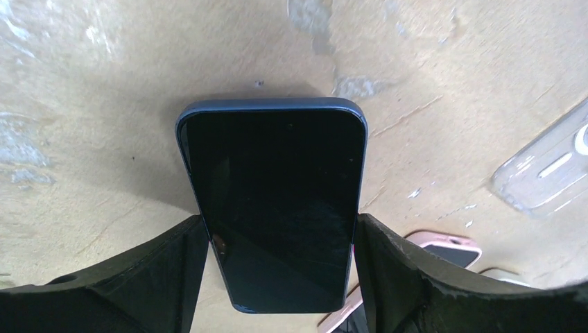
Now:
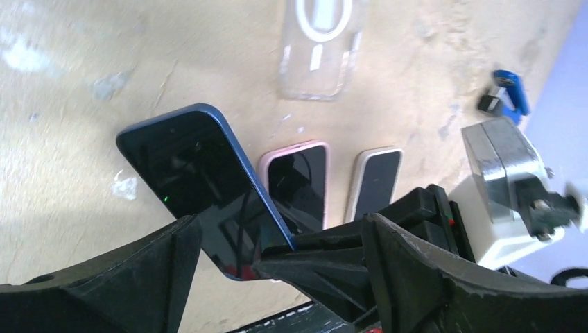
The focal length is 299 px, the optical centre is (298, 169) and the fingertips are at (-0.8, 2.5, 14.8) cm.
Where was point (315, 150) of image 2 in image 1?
[467, 253]
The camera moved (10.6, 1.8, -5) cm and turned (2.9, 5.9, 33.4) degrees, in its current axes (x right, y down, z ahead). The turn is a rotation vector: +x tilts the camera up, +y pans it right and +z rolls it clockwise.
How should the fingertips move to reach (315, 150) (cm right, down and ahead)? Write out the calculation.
In image 1: (467, 253)
Lens distortion: small
Corrected for the turn = (467, 253) rotated by (-2.9, -5.9, -33.4) degrees = (452, 170)
Disparity in x = 452 - 315 = 137 px
Pixels from centre = 452 - 298 = 154 px
Depth = (focal length * move right - pixels from centre * move ahead) / disparity = (299 * 10.6 - 154 * (-5)) / 137 = (3169.4 - (-770)) / 137 = 3939.4 / 137 = 28.8 cm
Right of the camera = (x - centre x) * depth / focal length = (315 - 298) * 28.8 / 299 = 1.6 cm
Down from the camera = (y - centre y) * depth / focal length = (150 - 169) * 28.8 / 299 = -1.8 cm
Offset = (right, down, depth) - fingertips = (1.6, -1.8, 28.8) - (-0.8, 2.5, 14.8) = (2.4, -4.3, 14.0) cm
Between the fingers? no
